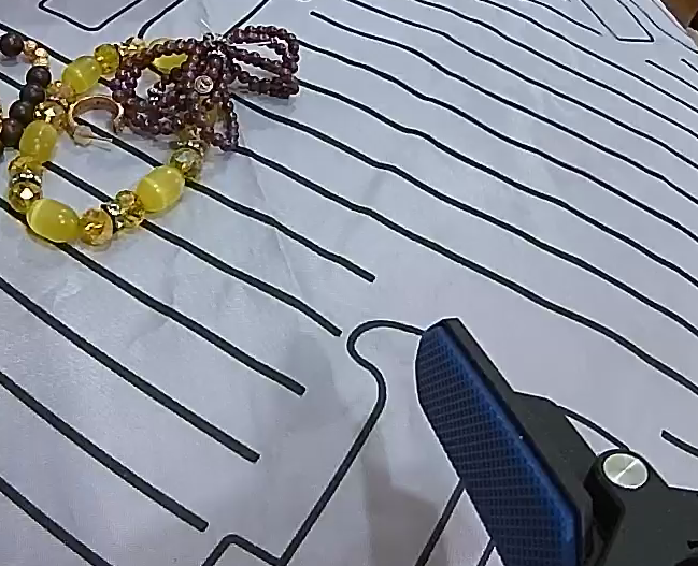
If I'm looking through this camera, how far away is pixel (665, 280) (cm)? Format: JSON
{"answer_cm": 19.1}

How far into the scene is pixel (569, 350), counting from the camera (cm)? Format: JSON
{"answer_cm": 17.0}

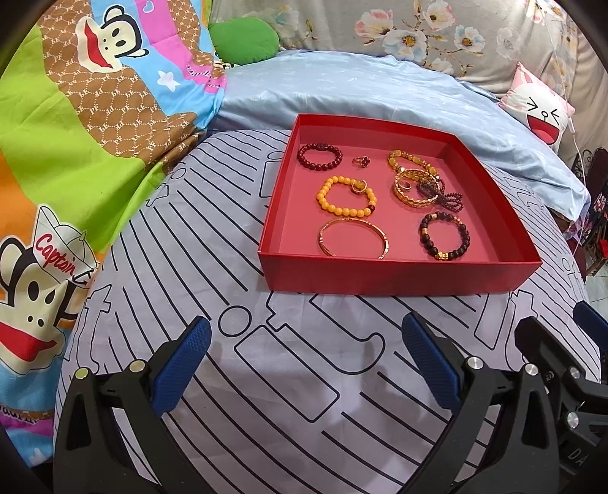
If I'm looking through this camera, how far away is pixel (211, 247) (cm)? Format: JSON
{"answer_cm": 20.5}

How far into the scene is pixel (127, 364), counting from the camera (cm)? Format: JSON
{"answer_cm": 13.0}

